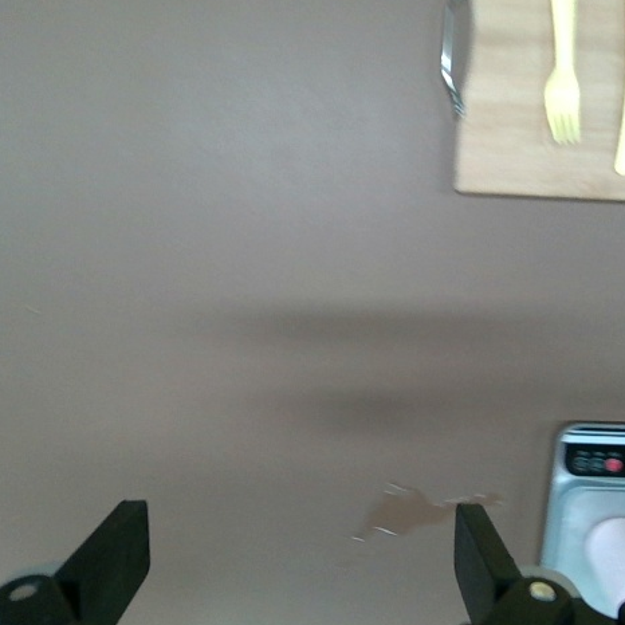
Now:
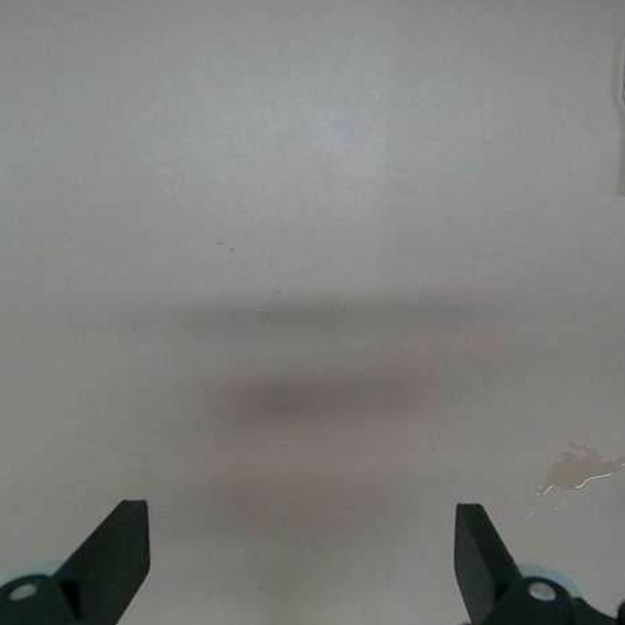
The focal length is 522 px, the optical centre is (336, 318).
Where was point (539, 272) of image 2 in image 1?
[346, 280]
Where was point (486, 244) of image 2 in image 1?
[281, 244]
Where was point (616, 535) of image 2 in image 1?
[448, 591]
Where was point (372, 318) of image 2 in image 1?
[152, 324]
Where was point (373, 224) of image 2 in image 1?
[149, 215]
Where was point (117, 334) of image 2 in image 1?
out of view
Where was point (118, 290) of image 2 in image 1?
out of view
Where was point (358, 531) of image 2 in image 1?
hidden
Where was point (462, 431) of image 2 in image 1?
[261, 460]
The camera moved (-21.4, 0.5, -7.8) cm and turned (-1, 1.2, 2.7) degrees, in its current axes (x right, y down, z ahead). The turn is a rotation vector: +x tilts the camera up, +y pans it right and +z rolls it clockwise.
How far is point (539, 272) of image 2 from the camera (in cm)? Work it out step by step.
Same point in image 1: (346, 280)
Lens distortion: small
Corrected for the turn = (346, 280) rotated by (1, -1.2, -2.7) degrees = (333, 271)
Disparity in x = 333 - 539 = -206 px
Pixels from centre = 333 - 336 = -3 px
Depth = (focal length * move right - pixels from centre * move ahead) / disparity = (522 * (-21.4) - (-3) * (-7.8)) / (-206) = (-11170.8 - 23.4) / (-206) = -11194.2 / (-206) = 54.3 cm
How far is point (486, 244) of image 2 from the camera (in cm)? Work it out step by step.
Same point in image 1: (281, 244)
Lens distortion: small
Corrected for the turn = (281, 244) rotated by (1, -1.2, -2.7) degrees = (266, 237)
Disparity in x = 266 - 486 = -220 px
Pixels from centre = 266 - 336 = -70 px
Depth = (focal length * move right - pixels from centre * move ahead) / disparity = (522 * (-21.4) - (-70) * (-7.8)) / (-220) = (-11170.8 - 546) / (-220) = -11716.8 / (-220) = 53.3 cm
